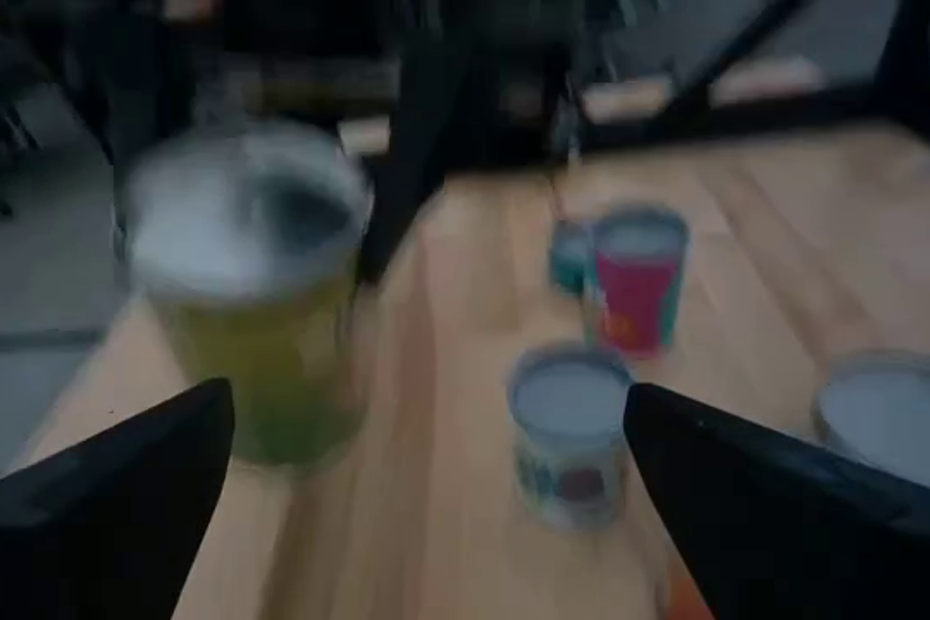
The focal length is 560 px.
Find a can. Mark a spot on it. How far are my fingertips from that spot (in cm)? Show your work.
Where the fingertips would meet: at (444, 412), depth ~ 11.0 cm
Can: at (570, 381), depth ~ 27.6 cm
Forward = object depth - fingertip depth = 27.6 - 11.0 = 16.6 cm
Right of the fingertips ~ 7.8 cm
Down from the fingertips ~ 1.4 cm
Straight-line distance = sqrt(forward**2 + right**2 + down**2) = sqrt(16.6**2 + 7.8**2 + 1.4**2) = 18.4 cm
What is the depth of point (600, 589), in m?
0.275
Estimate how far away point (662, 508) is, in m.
0.096
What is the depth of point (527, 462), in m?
0.276
